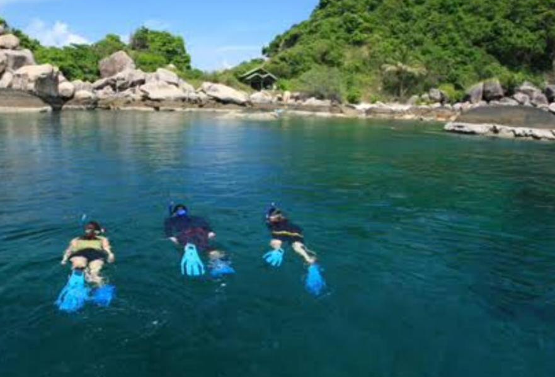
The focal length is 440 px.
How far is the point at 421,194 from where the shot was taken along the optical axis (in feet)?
48.9

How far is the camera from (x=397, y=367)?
5119 millimetres

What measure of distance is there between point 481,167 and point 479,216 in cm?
982

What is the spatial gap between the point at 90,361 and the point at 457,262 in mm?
6824

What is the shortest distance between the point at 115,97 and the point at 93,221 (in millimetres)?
60662

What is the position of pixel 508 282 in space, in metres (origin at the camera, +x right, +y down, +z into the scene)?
(4.02, 1.65, 7.83)

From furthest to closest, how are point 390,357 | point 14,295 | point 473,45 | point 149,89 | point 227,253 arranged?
point 473,45 → point 149,89 → point 227,253 → point 14,295 → point 390,357

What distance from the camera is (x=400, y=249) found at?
30.5ft

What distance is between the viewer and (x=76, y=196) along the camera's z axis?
12756 mm

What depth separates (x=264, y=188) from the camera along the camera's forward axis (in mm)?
15265

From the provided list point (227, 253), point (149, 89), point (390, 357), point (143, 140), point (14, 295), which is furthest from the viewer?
point (149, 89)

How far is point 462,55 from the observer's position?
8017 cm

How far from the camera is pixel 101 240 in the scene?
822cm

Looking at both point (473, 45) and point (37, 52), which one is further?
point (473, 45)

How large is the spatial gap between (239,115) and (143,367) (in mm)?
53173

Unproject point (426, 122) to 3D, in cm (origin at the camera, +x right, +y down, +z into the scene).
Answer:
(1760, -780, 5355)

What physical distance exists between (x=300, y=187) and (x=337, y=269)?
25.4 ft

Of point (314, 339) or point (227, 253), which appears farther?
point (227, 253)

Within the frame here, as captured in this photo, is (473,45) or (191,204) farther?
(473,45)

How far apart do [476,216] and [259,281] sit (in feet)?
25.2

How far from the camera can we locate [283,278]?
7.41 meters

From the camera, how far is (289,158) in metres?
22.9

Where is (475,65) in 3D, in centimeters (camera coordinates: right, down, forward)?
(3352, -2079, 7742)
